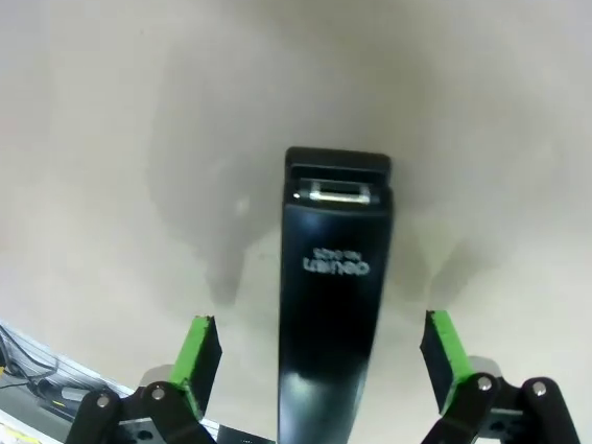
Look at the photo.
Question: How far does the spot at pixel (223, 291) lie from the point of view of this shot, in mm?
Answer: 151 millimetres

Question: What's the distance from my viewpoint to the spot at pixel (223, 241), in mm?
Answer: 137 millimetres

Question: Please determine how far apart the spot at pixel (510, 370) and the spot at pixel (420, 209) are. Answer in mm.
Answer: 124 millimetres

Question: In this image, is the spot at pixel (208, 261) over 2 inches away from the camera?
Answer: Yes

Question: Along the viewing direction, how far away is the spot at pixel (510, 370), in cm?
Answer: 17.1 centimetres

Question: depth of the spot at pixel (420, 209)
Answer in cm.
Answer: 12.2 centimetres

